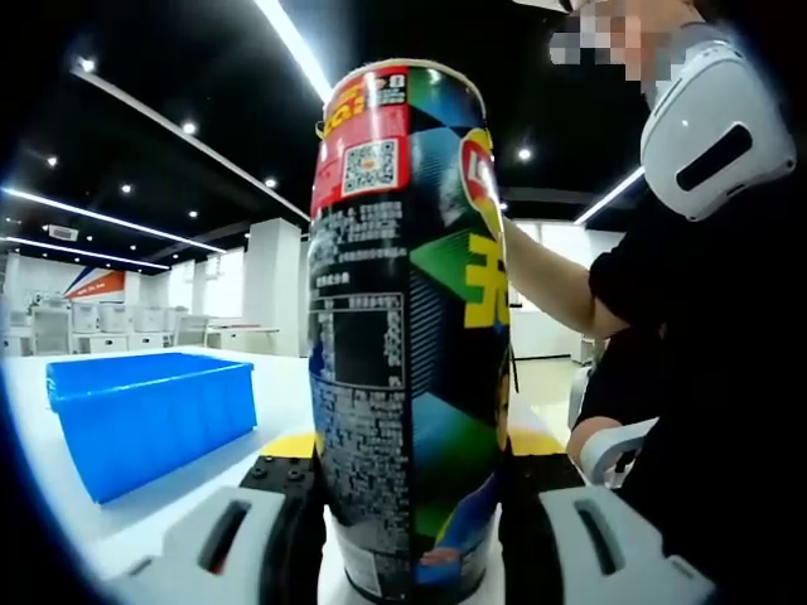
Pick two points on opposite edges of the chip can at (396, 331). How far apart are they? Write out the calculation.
Physical size ≈ 5.3 cm
Edge pixels: (309, 331), (510, 331)
Size in pixels = 510 - 309 = 201 px
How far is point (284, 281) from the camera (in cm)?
394.5
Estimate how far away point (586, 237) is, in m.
4.214
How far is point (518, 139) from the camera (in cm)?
248.7
